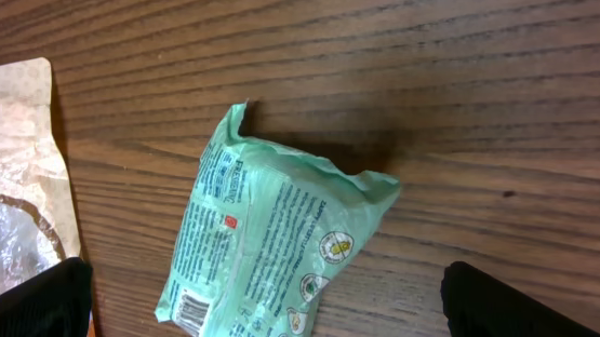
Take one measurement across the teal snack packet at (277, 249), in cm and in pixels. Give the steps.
Physical span ≈ 6.6 cm
Endpoints: (187, 205), (334, 278)
Apparent span = √((334 − 187)² + (278 − 205)²) = 164 px
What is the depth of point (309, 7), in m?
0.144
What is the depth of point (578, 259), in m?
0.127
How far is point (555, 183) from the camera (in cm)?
12.6
